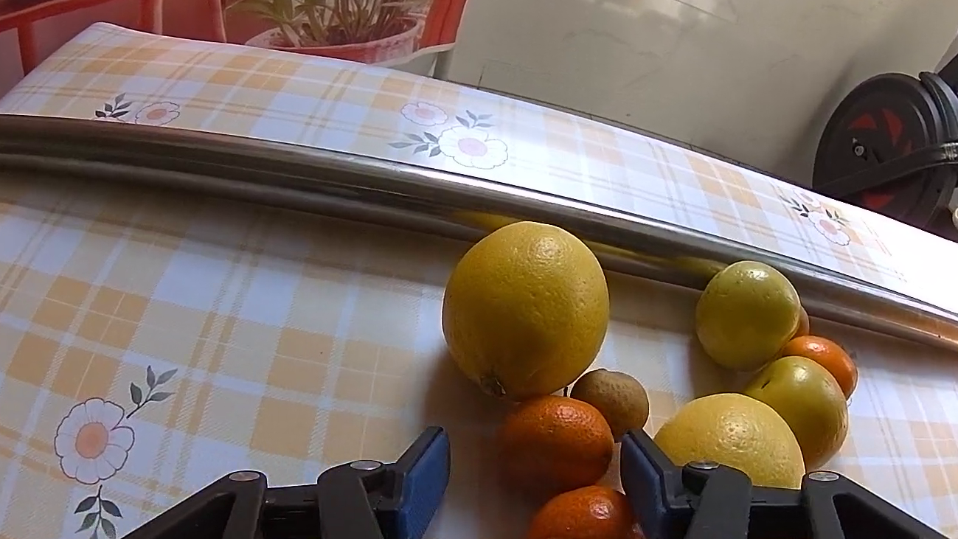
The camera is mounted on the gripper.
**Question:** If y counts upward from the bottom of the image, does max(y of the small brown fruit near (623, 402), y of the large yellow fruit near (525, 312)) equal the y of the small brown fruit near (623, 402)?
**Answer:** No

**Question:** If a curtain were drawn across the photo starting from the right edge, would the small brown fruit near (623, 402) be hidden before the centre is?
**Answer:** Yes

